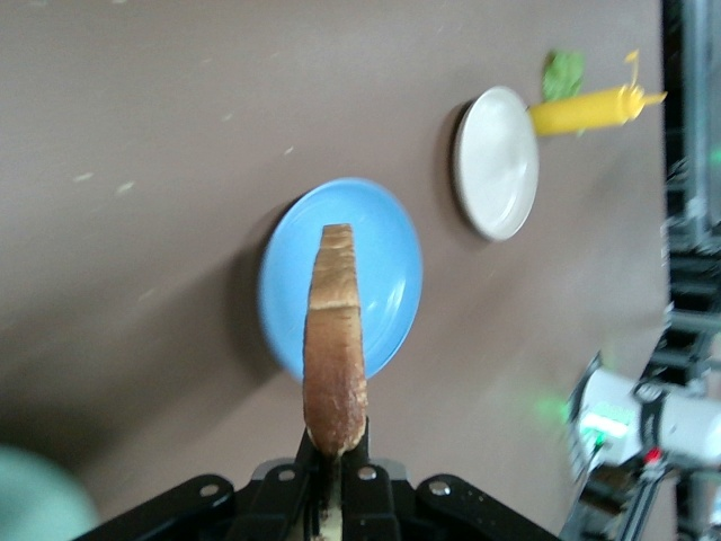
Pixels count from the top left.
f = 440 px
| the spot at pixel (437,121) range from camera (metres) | 0.539 |
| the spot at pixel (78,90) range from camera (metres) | 0.289 |
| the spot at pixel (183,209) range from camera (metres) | 0.340 |
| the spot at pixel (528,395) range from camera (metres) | 0.752 |
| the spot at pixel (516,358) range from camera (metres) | 0.714 |
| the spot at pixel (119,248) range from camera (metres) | 0.313 |
